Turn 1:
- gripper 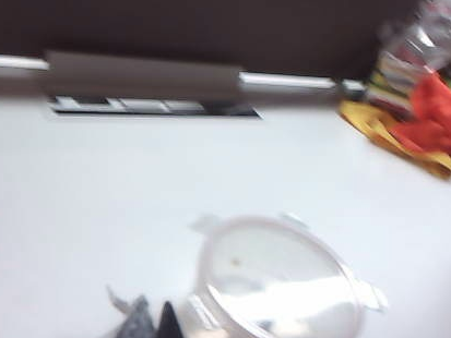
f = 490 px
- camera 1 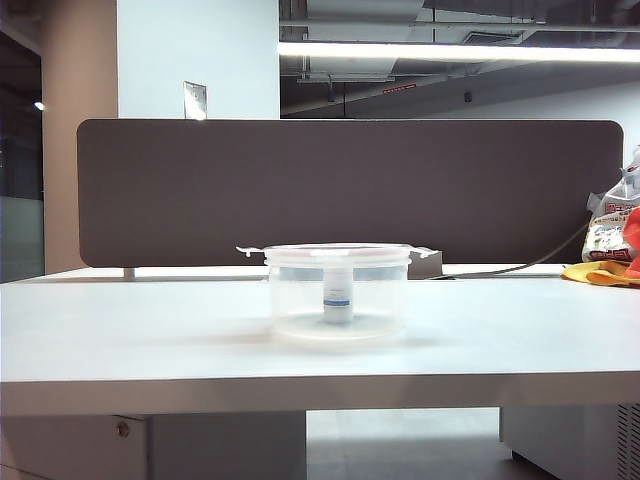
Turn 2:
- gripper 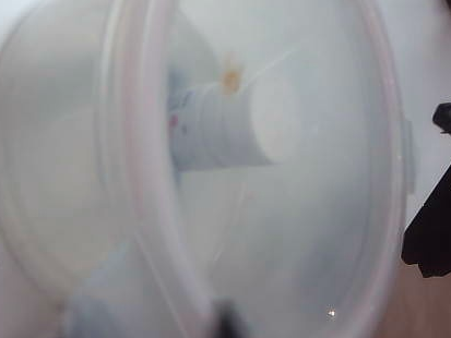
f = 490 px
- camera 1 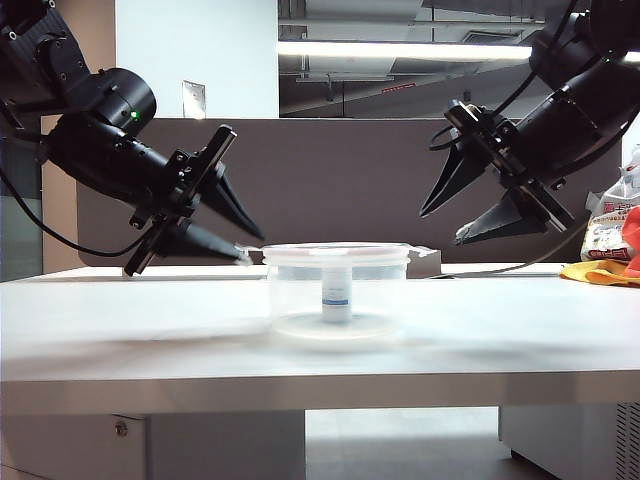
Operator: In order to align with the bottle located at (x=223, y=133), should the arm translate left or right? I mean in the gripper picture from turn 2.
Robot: For alignment with the bottle located at (x=223, y=133), the direction of travel is right.
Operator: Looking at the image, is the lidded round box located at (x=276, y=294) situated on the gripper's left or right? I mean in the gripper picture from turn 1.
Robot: The lidded round box located at (x=276, y=294) lies to the gripper's right.
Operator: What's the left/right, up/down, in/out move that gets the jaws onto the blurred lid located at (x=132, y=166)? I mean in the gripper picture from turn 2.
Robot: Relative to the gripper's fingertips, the blurred lid located at (x=132, y=166) is positioned 0.006 m to the left, 0.020 m up and 0.023 m forward.
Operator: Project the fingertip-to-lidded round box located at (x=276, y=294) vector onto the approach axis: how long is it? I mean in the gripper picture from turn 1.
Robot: Counting only the direction the gripper points, the lidded round box located at (x=276, y=294) is ahead of the jaw tips by 0.257 m.
